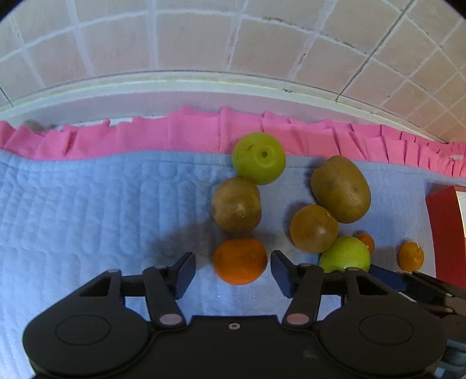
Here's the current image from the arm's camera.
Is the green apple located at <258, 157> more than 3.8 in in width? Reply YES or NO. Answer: NO.
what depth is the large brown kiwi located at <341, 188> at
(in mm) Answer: 176 mm.
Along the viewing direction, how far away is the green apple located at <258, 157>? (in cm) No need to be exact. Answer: 16 cm.
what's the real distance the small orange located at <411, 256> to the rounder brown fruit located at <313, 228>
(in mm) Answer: 158 mm.
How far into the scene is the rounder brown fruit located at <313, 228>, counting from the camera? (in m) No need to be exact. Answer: 0.17 m.
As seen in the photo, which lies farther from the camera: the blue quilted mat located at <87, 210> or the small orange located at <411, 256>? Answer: The small orange.
